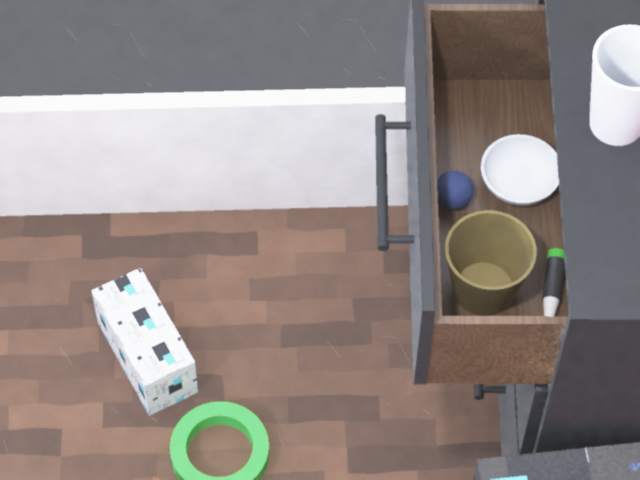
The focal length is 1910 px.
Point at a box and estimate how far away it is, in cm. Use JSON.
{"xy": [145, 341], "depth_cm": 214.7}
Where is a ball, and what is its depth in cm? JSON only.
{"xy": [454, 190], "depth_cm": 190.1}
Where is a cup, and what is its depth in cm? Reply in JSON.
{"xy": [488, 260], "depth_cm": 189.4}
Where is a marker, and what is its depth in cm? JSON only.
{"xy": [553, 281], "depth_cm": 187.1}
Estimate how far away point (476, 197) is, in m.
1.94
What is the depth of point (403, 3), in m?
3.24
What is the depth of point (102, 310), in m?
2.17
